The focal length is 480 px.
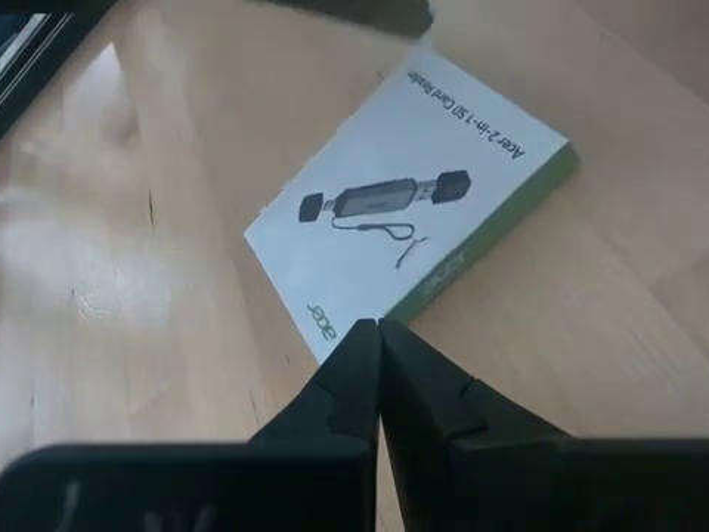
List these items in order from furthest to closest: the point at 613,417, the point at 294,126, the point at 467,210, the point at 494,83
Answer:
the point at 294,126 → the point at 494,83 → the point at 467,210 → the point at 613,417

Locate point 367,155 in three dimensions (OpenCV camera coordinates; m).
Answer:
(0.005, -0.044, 0.195)

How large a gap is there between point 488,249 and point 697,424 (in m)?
0.078

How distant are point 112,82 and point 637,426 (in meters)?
0.434

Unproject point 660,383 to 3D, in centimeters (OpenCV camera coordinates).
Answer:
(8.4, 3.2, 13.5)

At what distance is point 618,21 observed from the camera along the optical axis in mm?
174

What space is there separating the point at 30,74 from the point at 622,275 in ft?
1.871

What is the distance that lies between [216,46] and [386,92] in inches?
7.04

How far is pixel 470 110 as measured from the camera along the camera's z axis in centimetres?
17.6

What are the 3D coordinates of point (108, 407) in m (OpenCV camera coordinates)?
(-0.137, 0.079, 0.262)

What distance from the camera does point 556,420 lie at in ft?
0.476

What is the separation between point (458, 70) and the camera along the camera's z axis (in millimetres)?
185

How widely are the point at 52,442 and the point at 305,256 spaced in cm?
21.5

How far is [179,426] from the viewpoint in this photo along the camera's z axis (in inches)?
8.98

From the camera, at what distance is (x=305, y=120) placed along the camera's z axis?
0.816 ft

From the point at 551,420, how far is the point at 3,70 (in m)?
0.608

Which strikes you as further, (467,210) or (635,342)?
(467,210)

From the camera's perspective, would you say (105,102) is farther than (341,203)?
Yes

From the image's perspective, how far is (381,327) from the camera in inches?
3.87

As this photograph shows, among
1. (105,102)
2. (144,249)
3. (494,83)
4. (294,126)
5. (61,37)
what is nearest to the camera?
(494,83)

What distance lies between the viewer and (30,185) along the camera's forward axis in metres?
0.428

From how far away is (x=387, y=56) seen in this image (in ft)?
0.755

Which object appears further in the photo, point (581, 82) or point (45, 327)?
point (45, 327)
